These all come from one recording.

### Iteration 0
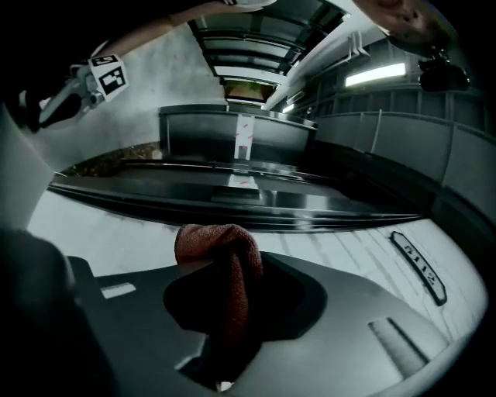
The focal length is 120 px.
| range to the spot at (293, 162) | 2.224 m |
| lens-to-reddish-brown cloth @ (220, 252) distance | 0.090 m |
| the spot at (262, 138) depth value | 1.952 m |
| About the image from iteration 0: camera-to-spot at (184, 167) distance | 1.057 m |

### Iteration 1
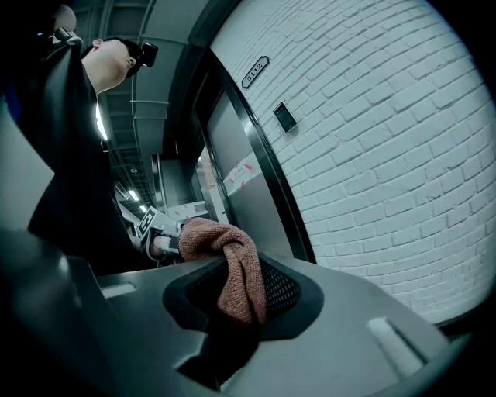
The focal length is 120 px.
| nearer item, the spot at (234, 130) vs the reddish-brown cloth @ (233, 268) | the reddish-brown cloth @ (233, 268) |
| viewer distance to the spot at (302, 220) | 0.531 m |
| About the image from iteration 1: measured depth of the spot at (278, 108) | 0.488 m |
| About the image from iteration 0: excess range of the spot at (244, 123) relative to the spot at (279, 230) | 1.547 m |
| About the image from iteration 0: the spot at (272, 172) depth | 1.171 m |
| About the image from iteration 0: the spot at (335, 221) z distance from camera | 0.218 m |
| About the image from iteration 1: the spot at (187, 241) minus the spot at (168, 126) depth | -2.157 m |
